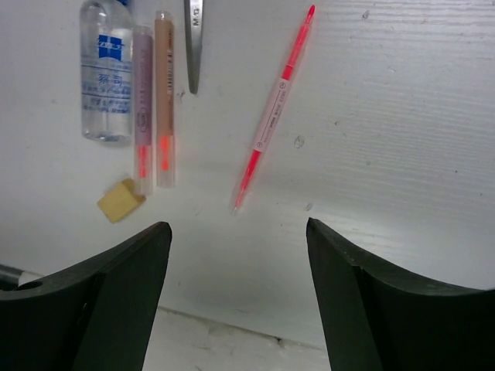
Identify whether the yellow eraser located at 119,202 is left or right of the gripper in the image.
Going by the photo, left.
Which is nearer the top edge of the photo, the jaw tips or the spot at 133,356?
The jaw tips are nearer the top of the photo than the spot at 133,356.
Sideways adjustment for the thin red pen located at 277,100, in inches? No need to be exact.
That's 1 in to the right.
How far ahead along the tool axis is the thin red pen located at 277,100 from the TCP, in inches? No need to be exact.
4 in in the pointing direction.
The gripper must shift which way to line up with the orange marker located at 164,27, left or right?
Easy: left.
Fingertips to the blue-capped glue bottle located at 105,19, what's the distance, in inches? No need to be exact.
Looks like 6 in.
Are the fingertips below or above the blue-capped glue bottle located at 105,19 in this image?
In the image, the fingertips are below the blue-capped glue bottle located at 105,19.
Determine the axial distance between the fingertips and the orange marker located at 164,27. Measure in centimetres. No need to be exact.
The orange marker located at 164,27 is 13 cm ahead.
